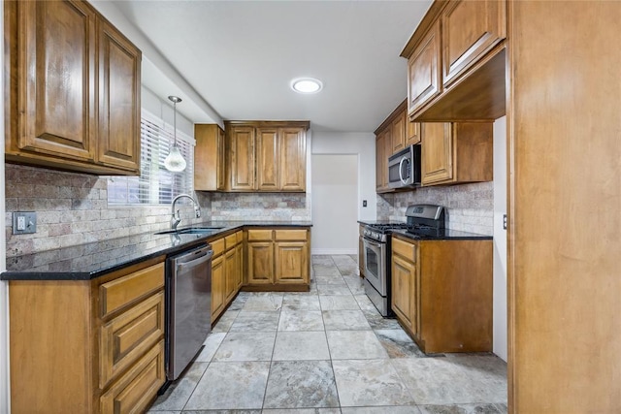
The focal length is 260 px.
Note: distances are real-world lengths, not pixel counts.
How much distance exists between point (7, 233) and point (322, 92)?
2.57 meters

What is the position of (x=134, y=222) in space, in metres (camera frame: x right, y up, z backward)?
(-1.50, -0.13, -2.25)

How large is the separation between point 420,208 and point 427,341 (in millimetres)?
1466

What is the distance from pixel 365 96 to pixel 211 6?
1800mm

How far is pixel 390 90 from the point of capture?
2.77m

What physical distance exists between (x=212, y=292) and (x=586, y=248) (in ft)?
8.08

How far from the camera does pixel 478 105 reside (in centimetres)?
170

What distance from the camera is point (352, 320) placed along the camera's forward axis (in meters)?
2.64

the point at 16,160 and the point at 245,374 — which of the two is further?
the point at 245,374

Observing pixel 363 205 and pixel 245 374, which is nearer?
pixel 245 374

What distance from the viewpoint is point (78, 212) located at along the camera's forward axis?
66.4 inches

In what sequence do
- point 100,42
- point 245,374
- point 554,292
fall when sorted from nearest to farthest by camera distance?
point 554,292, point 100,42, point 245,374

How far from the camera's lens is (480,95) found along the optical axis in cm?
155

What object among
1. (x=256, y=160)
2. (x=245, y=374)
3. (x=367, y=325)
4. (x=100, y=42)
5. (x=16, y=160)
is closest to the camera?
(x=16, y=160)

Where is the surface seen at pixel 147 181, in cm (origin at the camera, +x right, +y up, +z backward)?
(-156, 24, -254)

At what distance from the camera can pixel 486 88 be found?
4.77ft

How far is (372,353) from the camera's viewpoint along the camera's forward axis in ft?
6.74

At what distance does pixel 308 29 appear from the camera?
69.2 inches

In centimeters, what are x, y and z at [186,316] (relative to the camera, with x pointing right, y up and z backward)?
(-83, -74, -178)

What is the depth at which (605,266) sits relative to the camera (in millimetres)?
989

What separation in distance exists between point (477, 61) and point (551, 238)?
83cm

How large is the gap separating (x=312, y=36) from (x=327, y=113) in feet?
5.47

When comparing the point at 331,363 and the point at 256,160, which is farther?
the point at 256,160
